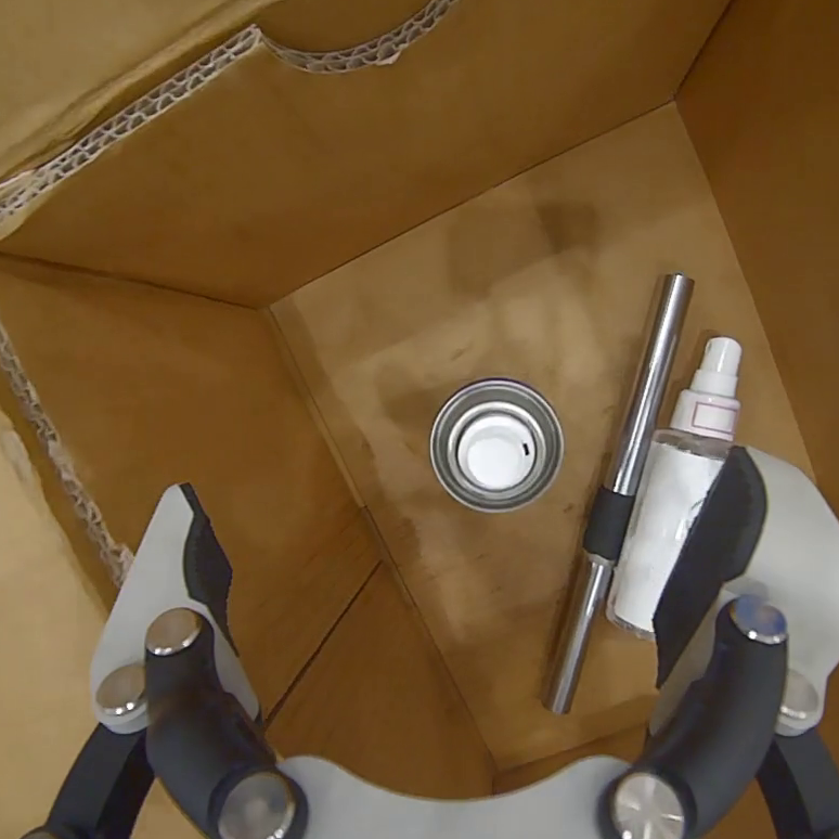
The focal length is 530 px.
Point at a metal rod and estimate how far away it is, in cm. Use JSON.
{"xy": [610, 510], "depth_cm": 25.5}
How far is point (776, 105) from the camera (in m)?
0.17
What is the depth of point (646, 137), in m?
0.24
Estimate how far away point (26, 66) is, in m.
0.10
